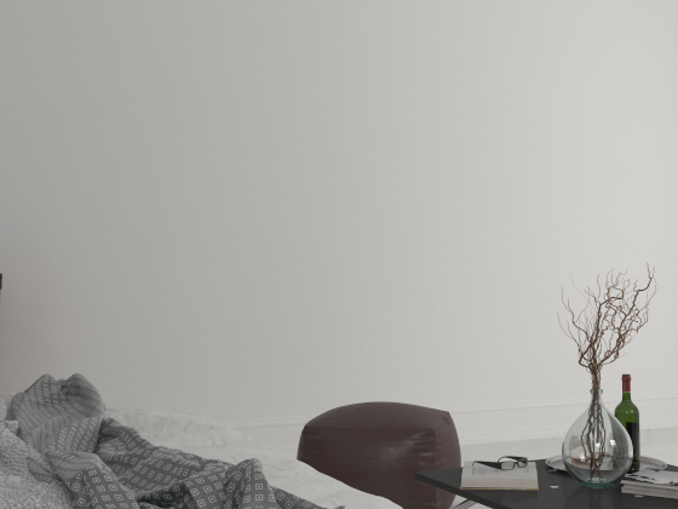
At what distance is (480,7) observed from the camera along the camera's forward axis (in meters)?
6.02

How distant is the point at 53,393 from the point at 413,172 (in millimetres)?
2990

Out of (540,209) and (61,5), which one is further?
(540,209)

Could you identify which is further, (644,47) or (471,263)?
(644,47)

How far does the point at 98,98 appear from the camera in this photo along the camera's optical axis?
5.19m

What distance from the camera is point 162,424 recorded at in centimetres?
315

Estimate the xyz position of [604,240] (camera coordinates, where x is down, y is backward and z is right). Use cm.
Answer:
(-8, -634, 159)

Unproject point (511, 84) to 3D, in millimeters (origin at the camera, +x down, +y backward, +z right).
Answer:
(-981, -6096, 994)

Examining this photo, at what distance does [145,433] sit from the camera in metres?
3.05

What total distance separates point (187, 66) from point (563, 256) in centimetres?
243

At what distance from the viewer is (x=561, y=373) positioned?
620cm

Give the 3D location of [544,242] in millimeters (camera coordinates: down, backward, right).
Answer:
(-65, -6171, 1191)

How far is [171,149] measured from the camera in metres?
5.33

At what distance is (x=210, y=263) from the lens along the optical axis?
213 inches

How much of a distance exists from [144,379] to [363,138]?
1665mm

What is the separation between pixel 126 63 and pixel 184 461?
3561 millimetres

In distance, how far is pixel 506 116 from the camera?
239 inches

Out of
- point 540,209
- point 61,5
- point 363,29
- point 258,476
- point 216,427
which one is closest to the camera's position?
point 258,476

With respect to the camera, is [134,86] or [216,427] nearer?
[216,427]

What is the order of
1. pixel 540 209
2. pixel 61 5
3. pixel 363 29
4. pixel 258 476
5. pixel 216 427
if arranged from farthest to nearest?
pixel 540 209 → pixel 363 29 → pixel 61 5 → pixel 216 427 → pixel 258 476

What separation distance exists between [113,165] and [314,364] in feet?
4.67

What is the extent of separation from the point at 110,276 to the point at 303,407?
118 centimetres

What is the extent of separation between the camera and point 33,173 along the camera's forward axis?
200 inches
